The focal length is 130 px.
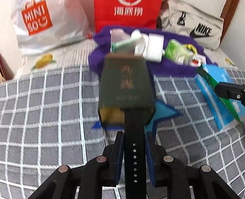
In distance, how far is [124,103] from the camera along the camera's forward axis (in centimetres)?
16.2

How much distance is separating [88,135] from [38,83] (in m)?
0.169

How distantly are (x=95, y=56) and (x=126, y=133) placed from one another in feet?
0.577

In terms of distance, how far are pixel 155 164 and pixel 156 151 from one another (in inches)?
0.53

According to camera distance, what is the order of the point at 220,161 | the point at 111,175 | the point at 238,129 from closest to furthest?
the point at 111,175 < the point at 220,161 < the point at 238,129

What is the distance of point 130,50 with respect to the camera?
27.9 centimetres

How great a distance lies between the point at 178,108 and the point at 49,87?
275 millimetres

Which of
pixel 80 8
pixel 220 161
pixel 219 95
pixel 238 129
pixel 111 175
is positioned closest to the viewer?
pixel 111 175

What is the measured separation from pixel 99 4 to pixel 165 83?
32.4cm

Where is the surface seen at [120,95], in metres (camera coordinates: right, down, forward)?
(-0.003, -0.005, 0.168)

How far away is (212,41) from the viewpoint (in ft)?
1.332

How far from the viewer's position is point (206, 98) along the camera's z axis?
0.252 metres

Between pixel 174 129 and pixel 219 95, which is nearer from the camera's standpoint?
pixel 219 95

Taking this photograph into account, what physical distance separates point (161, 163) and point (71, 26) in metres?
0.388

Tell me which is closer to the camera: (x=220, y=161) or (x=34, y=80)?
(x=220, y=161)

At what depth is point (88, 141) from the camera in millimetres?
189

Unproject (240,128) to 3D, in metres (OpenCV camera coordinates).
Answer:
(0.294, 0.071, 0.204)

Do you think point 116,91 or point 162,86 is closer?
point 116,91

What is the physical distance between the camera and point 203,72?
0.161 meters

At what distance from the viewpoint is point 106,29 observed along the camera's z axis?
357mm

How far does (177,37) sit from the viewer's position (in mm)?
391

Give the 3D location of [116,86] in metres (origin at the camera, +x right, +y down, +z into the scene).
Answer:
(-0.008, -0.019, 0.178)

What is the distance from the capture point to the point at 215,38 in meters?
0.397
